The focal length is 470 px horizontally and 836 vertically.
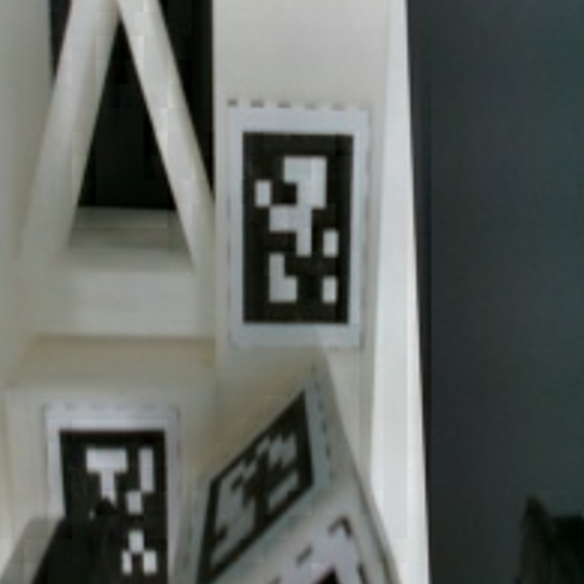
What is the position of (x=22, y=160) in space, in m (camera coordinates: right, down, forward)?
(-0.055, -0.015, 0.096)

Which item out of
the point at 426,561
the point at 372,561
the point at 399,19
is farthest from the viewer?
the point at 426,561

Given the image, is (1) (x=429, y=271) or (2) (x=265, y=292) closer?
(2) (x=265, y=292)

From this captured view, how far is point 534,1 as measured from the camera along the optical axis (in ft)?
0.56

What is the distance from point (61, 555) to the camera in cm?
7.1

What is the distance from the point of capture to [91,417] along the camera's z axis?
9.2 centimetres

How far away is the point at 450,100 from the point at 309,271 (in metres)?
0.11

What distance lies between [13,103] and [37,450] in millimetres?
38

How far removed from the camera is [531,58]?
0.18 metres

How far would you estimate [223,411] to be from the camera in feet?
0.31

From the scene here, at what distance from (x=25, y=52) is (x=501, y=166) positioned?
0.16m

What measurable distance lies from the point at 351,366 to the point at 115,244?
0.05 m

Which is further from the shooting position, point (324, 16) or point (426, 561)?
point (426, 561)

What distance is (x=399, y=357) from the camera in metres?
0.16

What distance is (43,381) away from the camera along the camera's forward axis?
0.300 ft

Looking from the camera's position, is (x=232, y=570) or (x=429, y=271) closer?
(x=232, y=570)

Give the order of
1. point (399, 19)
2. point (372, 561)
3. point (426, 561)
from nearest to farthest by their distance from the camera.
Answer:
point (372, 561) < point (399, 19) < point (426, 561)

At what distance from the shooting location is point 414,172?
0.18m

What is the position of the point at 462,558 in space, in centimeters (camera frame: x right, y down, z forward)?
(7.5, 6.6, 20.9)

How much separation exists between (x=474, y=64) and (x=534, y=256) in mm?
51

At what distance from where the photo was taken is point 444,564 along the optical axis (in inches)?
8.23

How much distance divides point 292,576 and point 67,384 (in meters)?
0.05

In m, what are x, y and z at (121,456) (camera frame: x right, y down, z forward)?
(-0.034, 0.018, 0.094)
